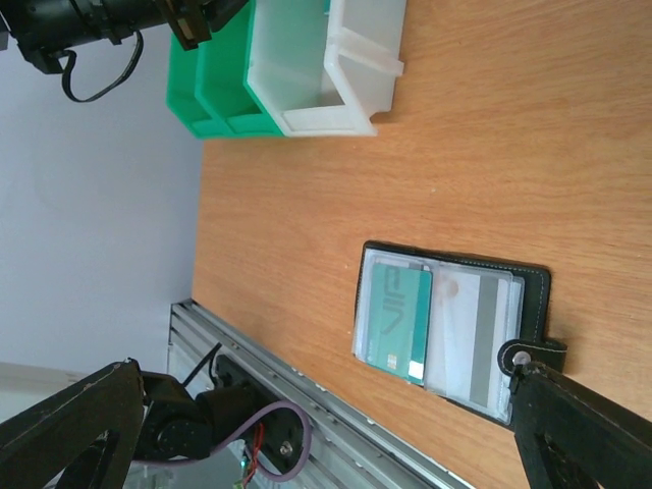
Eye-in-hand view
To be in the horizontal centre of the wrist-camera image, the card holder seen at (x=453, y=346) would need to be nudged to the left.
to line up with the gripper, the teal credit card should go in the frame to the left.
